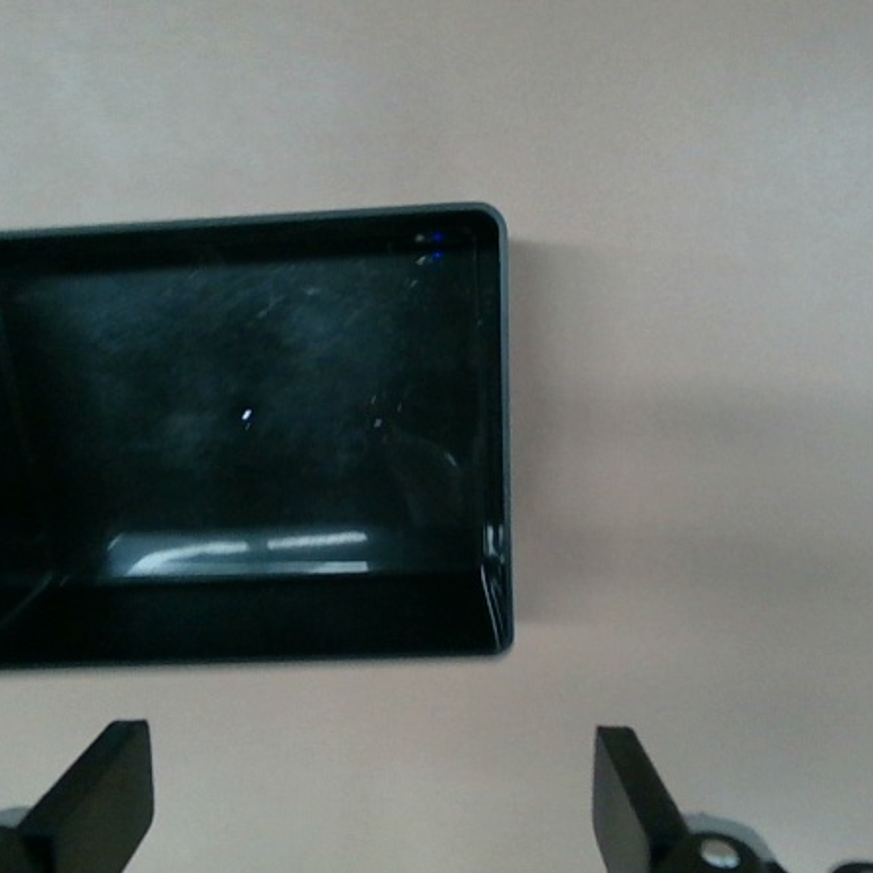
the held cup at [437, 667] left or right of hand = Held cup not found.
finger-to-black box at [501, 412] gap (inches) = 9.7
